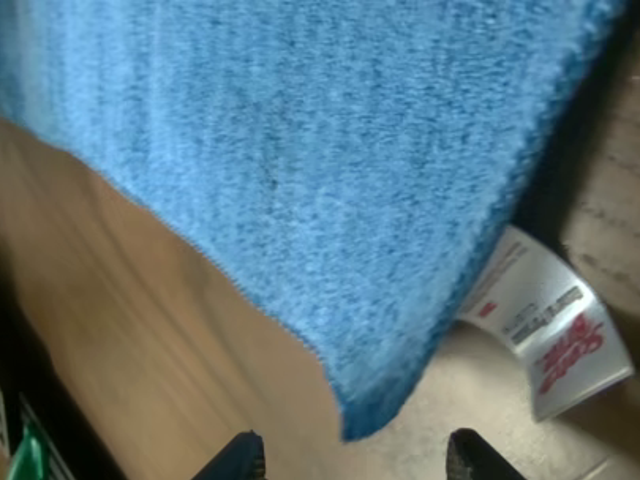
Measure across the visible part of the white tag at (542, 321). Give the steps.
Actual size ≈ 2.0 cm
Edges: (509, 347), (588, 286)
Size in pixels = √((588 - 509)² + (347 - 286)²) = 100 px
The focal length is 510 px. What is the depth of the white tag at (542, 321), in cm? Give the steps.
Depth = focal length × actual size / size in pixels = 510 × 2.0 / 100 = 10.2 cm
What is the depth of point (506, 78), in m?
0.091
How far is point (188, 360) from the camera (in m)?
0.197
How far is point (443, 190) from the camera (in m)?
0.104
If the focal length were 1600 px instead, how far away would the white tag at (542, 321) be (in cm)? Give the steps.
Depth = focal length × actual size / size in pixels = 1600 × 2.0 / 100 = 32.0 cm
